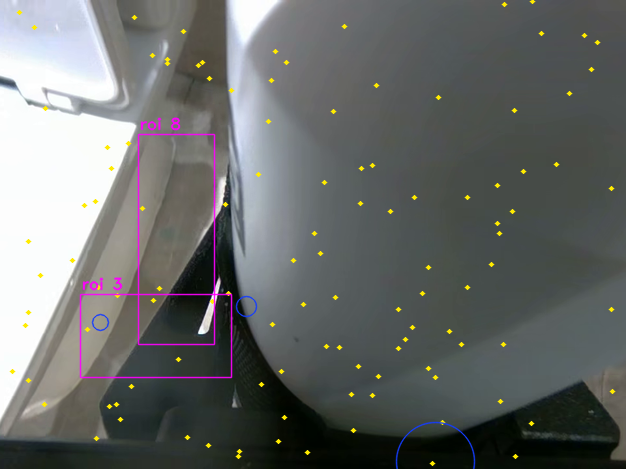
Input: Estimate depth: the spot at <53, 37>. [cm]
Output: approximately 29.3 cm
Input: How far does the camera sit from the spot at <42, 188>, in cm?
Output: approximately 35.3 cm
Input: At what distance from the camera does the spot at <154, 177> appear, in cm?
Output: approximately 74.3 cm
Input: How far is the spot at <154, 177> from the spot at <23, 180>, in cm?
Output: approximately 40.0 cm
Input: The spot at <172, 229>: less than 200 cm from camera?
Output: yep
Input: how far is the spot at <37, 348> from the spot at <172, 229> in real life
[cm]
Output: approximately 46.4 cm
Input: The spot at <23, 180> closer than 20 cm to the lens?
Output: nope
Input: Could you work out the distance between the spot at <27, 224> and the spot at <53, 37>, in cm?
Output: approximately 15.5 cm
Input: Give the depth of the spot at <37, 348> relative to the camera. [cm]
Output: approximately 33.9 cm
